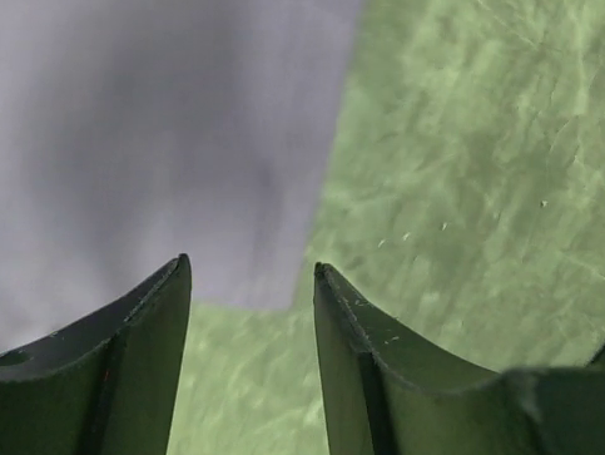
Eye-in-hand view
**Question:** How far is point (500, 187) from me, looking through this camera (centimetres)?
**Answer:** 20.2 centimetres.

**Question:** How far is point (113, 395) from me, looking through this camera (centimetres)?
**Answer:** 7.9 centimetres.

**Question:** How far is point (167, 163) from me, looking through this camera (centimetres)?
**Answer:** 17.1 centimetres.

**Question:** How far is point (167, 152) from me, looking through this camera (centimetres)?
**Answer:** 17.0 centimetres.

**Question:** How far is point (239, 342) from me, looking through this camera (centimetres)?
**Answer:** 21.1 centimetres.

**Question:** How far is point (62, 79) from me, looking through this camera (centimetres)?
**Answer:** 15.3 centimetres.

